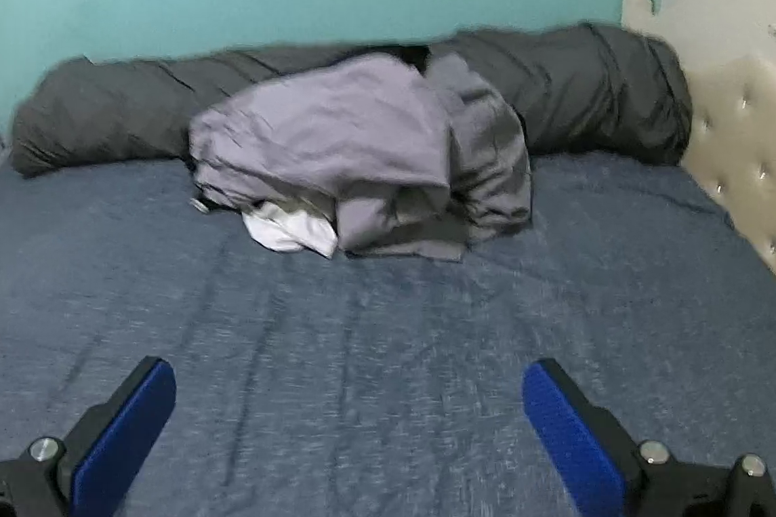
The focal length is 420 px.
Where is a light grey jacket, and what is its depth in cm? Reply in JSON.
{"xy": [416, 161], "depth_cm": 55.9}
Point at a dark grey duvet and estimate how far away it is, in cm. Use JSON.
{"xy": [348, 485], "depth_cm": 34.6}
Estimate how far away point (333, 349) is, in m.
0.49
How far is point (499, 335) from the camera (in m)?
0.48
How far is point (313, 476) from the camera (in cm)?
35.5
